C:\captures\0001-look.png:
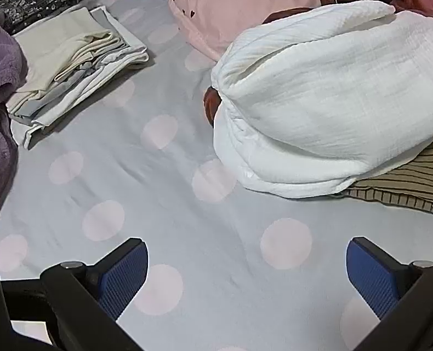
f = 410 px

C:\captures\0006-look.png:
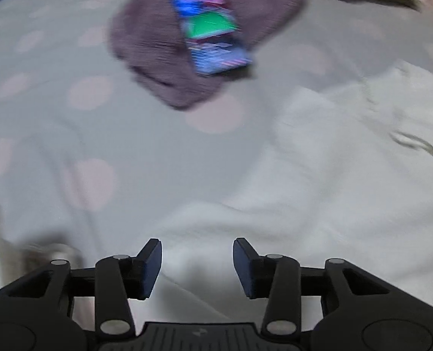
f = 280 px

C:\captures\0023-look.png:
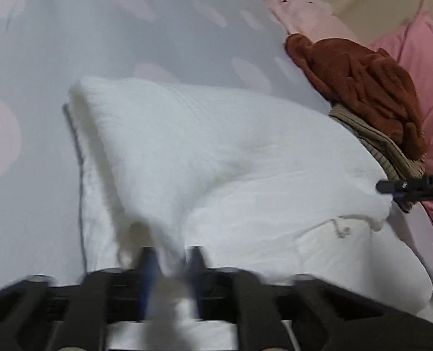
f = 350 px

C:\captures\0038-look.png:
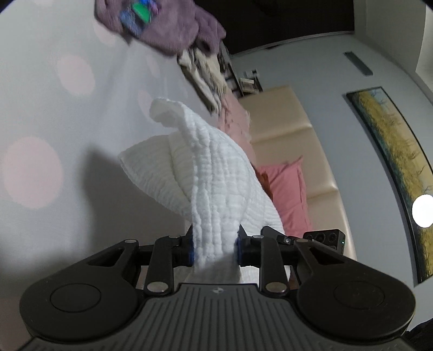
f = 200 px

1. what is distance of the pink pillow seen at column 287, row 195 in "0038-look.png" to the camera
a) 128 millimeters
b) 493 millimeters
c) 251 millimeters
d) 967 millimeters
d) 967 millimeters
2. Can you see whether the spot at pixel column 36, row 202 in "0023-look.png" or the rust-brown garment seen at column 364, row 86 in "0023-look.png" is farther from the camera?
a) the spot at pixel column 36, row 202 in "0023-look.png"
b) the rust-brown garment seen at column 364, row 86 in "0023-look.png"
b) the rust-brown garment seen at column 364, row 86 in "0023-look.png"
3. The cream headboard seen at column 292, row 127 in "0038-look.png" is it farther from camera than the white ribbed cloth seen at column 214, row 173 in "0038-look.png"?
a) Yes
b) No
a) Yes
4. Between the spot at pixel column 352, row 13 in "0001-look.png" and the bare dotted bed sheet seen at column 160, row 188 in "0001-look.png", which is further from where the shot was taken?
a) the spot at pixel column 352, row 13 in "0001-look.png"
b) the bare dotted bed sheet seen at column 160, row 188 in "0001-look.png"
b) the bare dotted bed sheet seen at column 160, row 188 in "0001-look.png"
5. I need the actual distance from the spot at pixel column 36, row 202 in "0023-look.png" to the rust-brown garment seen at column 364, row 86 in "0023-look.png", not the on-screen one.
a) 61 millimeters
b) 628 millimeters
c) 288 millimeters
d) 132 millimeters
b) 628 millimeters
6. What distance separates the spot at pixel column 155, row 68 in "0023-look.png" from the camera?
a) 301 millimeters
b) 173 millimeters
a) 301 millimeters
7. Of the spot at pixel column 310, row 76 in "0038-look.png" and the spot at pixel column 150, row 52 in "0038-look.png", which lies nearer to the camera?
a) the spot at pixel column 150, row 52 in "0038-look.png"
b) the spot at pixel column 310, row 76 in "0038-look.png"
a) the spot at pixel column 150, row 52 in "0038-look.png"
